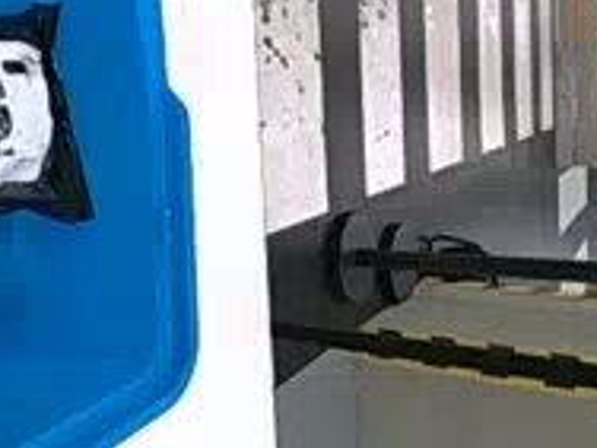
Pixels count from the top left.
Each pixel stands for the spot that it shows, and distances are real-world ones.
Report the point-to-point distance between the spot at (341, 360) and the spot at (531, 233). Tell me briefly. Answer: 3.32 metres or so.
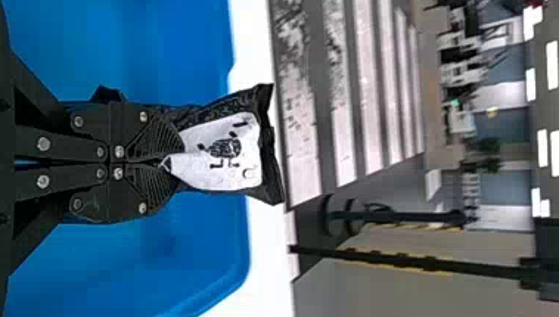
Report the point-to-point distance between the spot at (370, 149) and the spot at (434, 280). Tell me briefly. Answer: 1.52 metres or so.
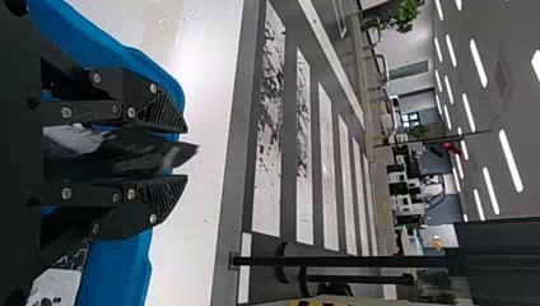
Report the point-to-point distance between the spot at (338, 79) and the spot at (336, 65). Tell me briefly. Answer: 0.31 metres or so.
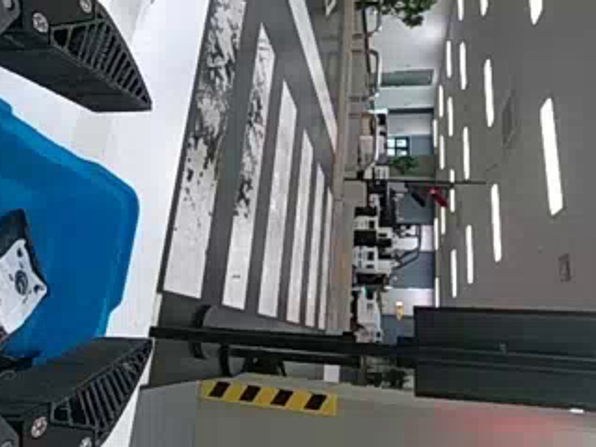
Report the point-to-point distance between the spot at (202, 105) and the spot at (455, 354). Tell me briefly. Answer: 1.81 metres or so.
